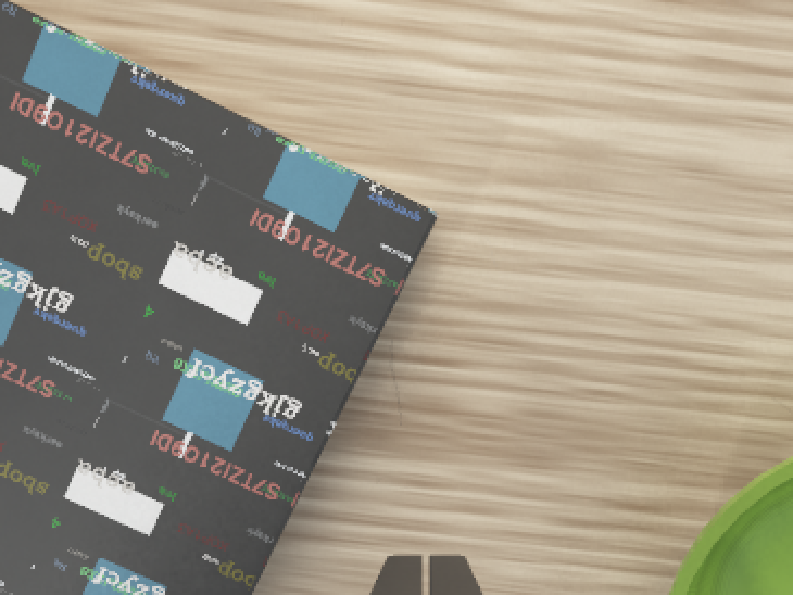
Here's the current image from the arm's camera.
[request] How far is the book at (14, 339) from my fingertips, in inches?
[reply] 4.3in
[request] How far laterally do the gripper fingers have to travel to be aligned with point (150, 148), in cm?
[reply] left: 5.7cm
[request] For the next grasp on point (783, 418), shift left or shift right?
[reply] right
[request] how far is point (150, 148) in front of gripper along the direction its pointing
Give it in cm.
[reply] 6.3cm
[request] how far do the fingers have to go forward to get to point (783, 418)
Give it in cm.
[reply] 8.2cm
